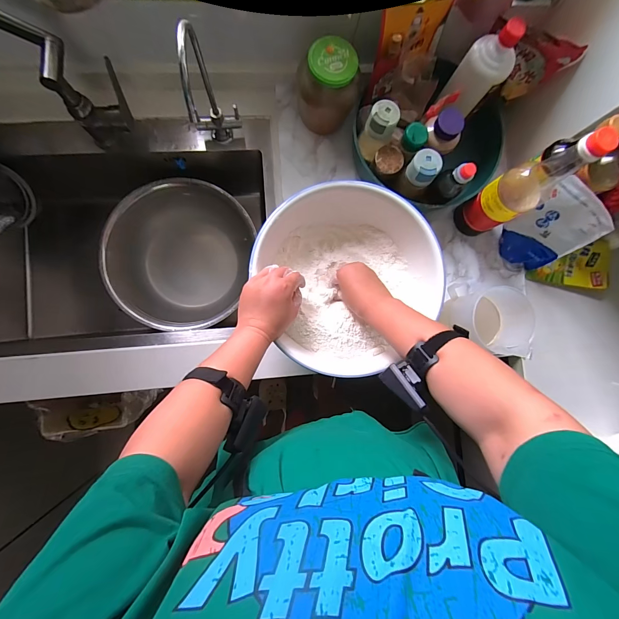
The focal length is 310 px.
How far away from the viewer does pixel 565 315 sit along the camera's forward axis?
67.2 centimetres

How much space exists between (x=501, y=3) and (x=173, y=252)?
0.755m

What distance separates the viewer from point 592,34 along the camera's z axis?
1.580ft

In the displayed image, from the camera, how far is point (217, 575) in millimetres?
183

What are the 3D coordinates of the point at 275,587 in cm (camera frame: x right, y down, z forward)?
(-1.9, 15.4, 17.2)

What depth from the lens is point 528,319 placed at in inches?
20.66

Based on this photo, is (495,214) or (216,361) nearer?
(216,361)

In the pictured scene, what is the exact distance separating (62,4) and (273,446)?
66.6 centimetres

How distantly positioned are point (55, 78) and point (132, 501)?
58.1cm

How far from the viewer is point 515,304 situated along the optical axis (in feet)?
1.786

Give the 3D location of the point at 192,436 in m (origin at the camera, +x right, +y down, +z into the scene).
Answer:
(-0.115, 0.125, 0.305)

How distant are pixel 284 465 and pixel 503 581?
215 mm

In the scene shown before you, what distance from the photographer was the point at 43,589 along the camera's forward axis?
0.179 meters

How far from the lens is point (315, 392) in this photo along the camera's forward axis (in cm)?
130.2

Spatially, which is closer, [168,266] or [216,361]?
[216,361]

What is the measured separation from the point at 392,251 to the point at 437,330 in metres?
0.248

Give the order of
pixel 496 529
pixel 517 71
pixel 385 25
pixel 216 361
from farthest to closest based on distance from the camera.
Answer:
pixel 517 71 > pixel 385 25 > pixel 216 361 > pixel 496 529

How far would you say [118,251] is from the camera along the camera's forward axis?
0.675 metres

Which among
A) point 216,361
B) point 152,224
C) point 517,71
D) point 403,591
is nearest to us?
point 403,591

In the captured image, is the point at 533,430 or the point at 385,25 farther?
the point at 385,25

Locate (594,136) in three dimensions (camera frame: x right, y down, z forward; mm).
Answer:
(355, -215, 387)

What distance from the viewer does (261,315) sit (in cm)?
45.9

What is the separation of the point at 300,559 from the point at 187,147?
679mm
